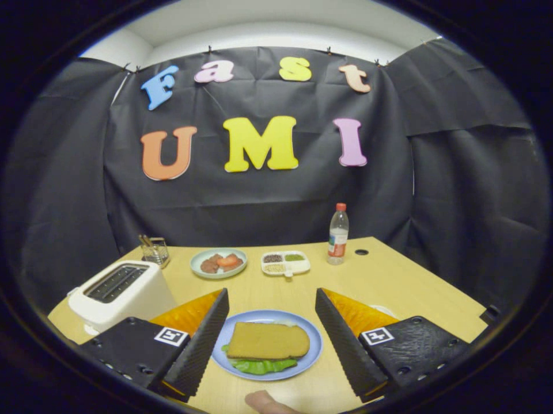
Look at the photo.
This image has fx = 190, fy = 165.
[request] Say the depth of the plate at pixel [314, 345].
A. 0.232 m B. 0.453 m C. 0.884 m
[reply] A
[request] please estimate depth for the table at pixel [394, 282]
A. 0.424 m B. 0.227 m
[reply] A
[request] What's the camera depth reading for the bread slice at pixel [268, 340]?
A. 0.062 m B. 0.123 m C. 0.245 m
[reply] C
[request] How far is the spot at [231, 337] from me, looking through this camera?
A. 0.176 m B. 0.259 m
[reply] B
[request] Give me the range from the camera to the spot at [178, 175].
A. 0.835 m B. 0.380 m C. 1.834 m
[reply] A
